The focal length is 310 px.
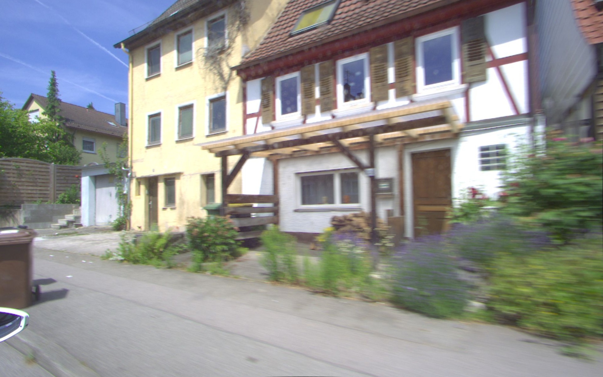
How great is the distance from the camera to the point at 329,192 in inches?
320

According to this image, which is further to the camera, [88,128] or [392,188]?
[88,128]

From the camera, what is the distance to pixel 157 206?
11432 millimetres

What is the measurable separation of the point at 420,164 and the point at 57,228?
14.2 meters

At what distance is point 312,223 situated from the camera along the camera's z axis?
7.86 m

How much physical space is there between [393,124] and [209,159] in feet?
22.1

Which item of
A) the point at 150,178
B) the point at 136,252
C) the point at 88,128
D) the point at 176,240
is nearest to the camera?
the point at 136,252

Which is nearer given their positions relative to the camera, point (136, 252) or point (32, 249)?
point (32, 249)

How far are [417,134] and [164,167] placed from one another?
871cm

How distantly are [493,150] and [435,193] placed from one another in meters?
1.32

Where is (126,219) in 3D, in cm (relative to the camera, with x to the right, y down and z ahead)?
(-671, 94, 1179)

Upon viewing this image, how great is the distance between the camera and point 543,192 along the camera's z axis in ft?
10.9

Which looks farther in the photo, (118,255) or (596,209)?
(118,255)

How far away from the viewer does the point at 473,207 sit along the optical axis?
17.0ft

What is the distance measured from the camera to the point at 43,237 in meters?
9.94

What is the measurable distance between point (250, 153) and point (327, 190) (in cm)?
267

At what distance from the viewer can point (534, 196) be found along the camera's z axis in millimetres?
3758

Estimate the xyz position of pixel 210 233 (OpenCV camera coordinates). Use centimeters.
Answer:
(-182, 76, 612)

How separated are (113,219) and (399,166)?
38.7ft

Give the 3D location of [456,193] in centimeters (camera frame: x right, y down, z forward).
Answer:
(308, -1, 614)

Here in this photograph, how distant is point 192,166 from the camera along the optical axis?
33.6ft

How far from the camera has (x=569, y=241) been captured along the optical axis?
339 centimetres

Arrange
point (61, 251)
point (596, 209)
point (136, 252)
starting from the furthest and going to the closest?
point (61, 251) → point (136, 252) → point (596, 209)
